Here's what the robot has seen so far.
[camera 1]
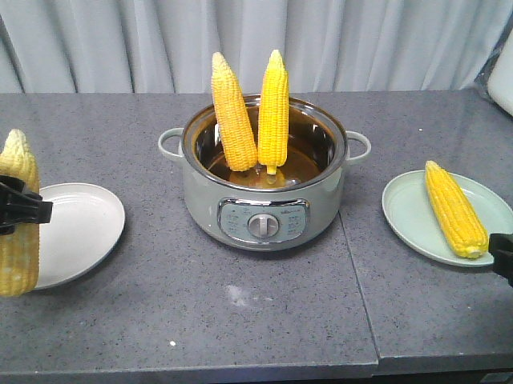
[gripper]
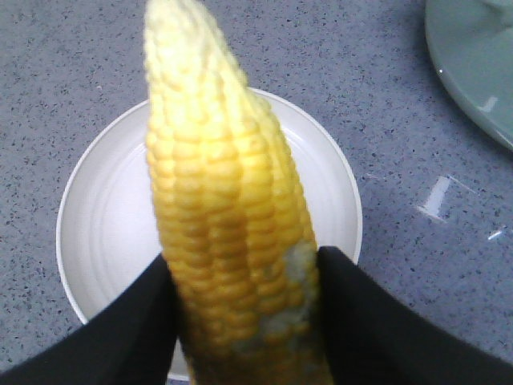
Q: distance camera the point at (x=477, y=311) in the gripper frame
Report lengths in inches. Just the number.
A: 9.6
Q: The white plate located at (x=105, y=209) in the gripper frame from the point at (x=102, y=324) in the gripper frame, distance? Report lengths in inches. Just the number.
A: 8.0
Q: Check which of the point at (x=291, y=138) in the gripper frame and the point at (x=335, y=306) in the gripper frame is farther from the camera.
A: point at (x=291, y=138) in the gripper frame
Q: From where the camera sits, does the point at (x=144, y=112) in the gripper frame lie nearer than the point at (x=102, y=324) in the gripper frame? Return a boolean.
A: False
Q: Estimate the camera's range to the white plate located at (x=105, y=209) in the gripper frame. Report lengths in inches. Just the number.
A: 10.6
